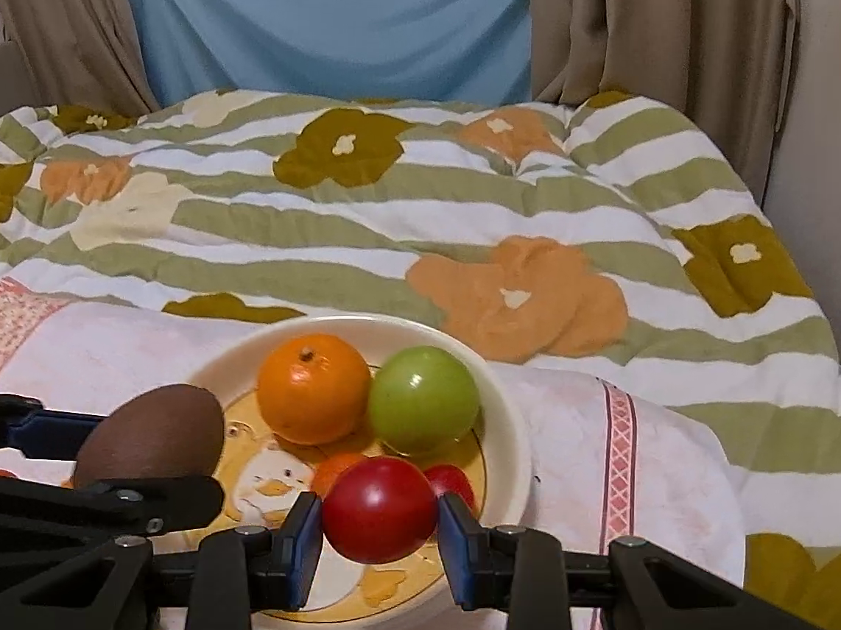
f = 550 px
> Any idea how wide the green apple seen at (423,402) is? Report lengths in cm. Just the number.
5.5
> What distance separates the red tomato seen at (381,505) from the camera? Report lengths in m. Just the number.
0.134
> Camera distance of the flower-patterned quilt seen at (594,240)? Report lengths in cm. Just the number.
69.0
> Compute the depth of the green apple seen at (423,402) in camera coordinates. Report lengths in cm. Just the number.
26.0
